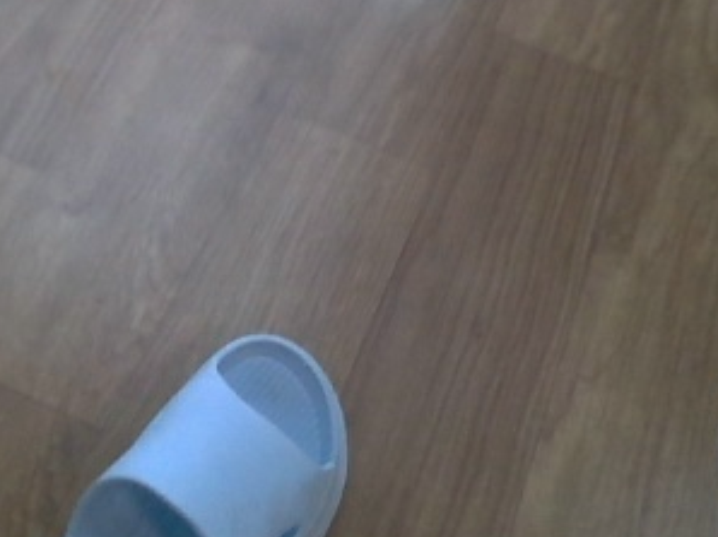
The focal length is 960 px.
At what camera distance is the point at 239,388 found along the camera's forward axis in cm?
49.5

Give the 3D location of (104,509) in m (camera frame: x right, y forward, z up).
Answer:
(-0.120, 0.449, -0.113)

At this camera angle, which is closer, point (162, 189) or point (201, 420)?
point (201, 420)

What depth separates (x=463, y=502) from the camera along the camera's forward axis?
52.1cm

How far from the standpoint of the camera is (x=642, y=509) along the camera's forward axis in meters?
0.541

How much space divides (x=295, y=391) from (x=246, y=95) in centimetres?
20.7

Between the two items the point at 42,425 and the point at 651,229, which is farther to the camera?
the point at 651,229

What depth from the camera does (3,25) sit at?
59.5 cm

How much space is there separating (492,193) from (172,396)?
0.239 metres

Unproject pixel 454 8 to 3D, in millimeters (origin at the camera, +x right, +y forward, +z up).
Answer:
(67, 683, 186)

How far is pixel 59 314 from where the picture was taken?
51.7cm

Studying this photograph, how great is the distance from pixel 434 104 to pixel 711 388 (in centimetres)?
23.9

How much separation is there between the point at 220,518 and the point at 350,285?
0.177m

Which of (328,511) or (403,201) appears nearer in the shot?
(328,511)

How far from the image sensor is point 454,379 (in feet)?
1.809

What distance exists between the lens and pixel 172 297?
536 millimetres

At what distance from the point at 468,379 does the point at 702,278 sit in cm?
17.2

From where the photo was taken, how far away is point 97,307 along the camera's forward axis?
523 millimetres

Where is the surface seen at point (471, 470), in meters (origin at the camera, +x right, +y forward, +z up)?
(0.058, 0.530, -0.107)

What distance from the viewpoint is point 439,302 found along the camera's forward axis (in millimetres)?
571

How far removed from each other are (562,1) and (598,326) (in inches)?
10.24
